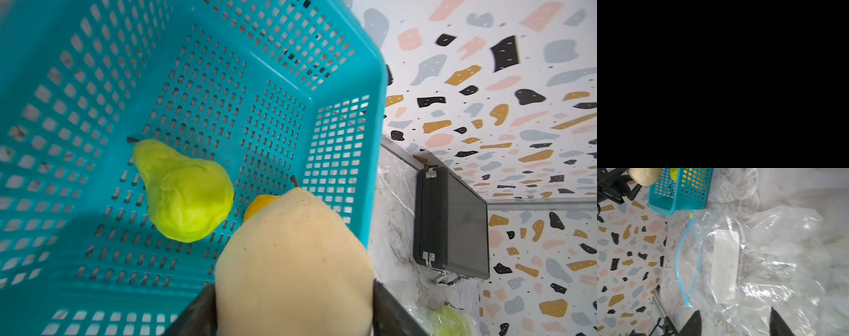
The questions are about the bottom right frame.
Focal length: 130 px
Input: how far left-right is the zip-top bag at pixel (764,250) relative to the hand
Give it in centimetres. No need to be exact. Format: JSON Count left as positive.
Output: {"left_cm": -5}
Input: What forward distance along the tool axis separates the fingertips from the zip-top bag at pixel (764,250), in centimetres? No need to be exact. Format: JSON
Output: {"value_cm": 16}
